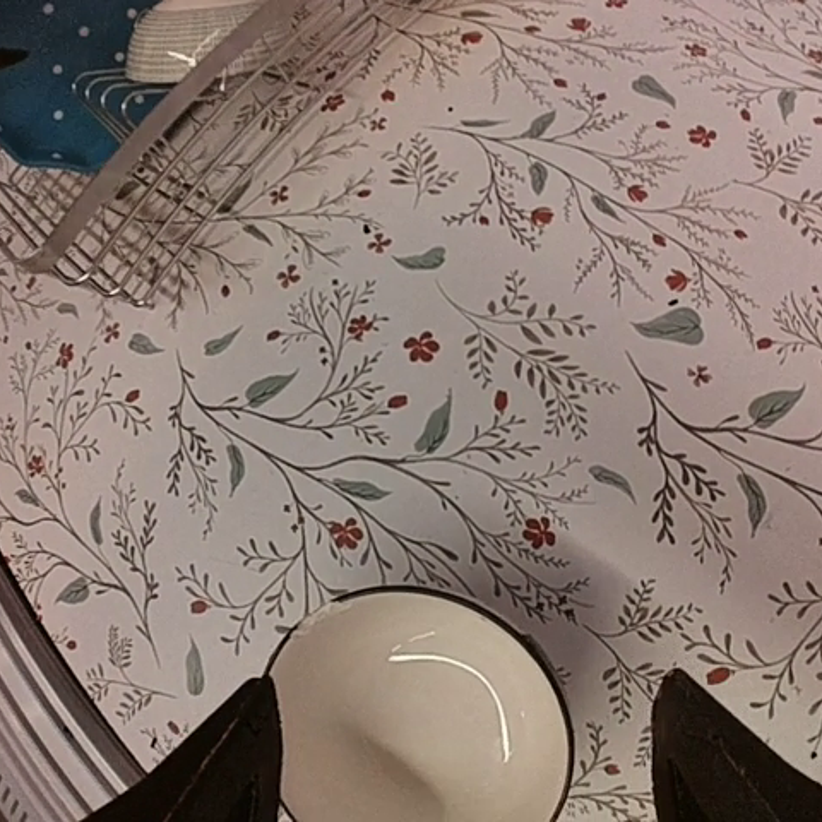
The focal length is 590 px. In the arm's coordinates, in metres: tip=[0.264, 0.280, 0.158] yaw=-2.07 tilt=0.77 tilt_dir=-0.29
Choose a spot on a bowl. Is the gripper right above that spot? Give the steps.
Bowl: pixel (425, 714)
Spot straight below the gripper: (517, 651)
Offset right in the picture ≈ -0.047 m
Offset up in the picture ≈ -0.036 m
Picture right, in the arm's axes = (cos(yaw), sin(yaw)) = (cos(-2.07), sin(-2.07)) = (-0.479, -0.878)
Picture up, in the arm's axes = (-sin(yaw), cos(yaw)) = (0.878, -0.479)
Move = offset right × picture right + offset up × picture up = -0.047 × (-0.479, -0.878) + (-0.036) × (0.878, -0.479) = (-0.009, 0.059) m
Goal = tip + move = (0.264, 0.280) + (-0.009, 0.059) = (0.255, 0.339) m
Distance to move = √((-0.009)² + 0.059²) = 0.060 m
Lined up (within 0.02 m)? 0.060 ≥ 0.02, so no
